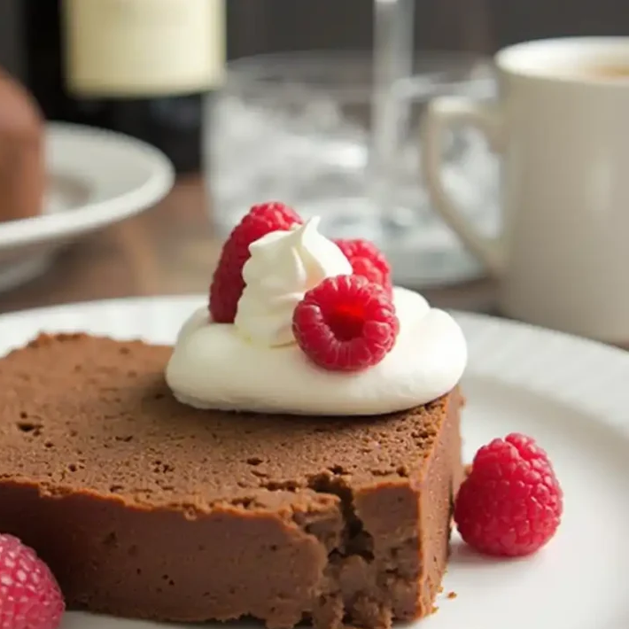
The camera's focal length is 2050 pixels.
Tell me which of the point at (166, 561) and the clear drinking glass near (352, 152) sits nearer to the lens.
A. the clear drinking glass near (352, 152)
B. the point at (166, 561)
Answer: B. the point at (166, 561)
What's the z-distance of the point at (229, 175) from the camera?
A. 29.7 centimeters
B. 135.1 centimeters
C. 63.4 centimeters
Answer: C. 63.4 centimeters
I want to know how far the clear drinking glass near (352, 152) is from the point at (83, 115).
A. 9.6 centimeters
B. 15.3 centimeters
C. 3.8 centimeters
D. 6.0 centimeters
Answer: B. 15.3 centimeters
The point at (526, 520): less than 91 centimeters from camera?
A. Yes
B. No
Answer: A. Yes
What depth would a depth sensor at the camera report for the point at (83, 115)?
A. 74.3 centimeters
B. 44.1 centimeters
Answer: A. 74.3 centimeters
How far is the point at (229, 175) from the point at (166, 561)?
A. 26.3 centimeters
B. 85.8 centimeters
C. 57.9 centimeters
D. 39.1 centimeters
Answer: A. 26.3 centimeters
